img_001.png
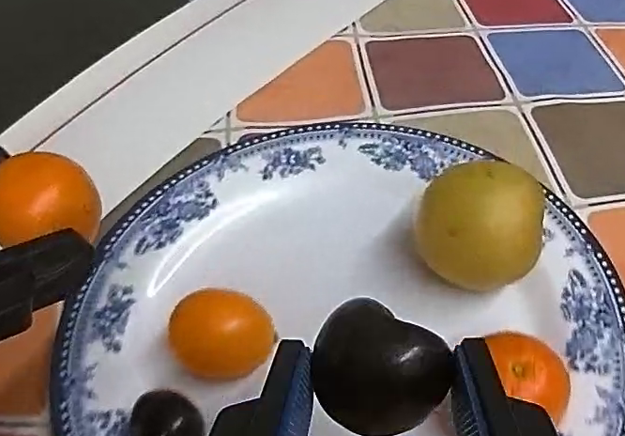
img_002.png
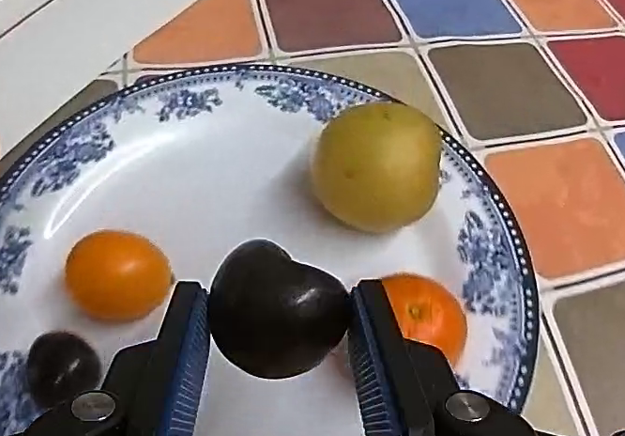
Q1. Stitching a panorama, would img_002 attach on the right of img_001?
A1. yes

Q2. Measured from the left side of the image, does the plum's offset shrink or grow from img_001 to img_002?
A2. shrink

